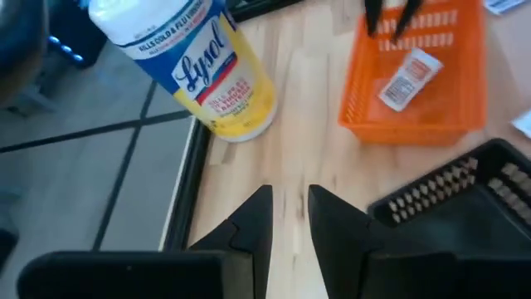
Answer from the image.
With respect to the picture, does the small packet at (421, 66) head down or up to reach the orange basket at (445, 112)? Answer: down
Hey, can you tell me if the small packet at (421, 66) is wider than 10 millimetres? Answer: yes
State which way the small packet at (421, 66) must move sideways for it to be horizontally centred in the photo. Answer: left
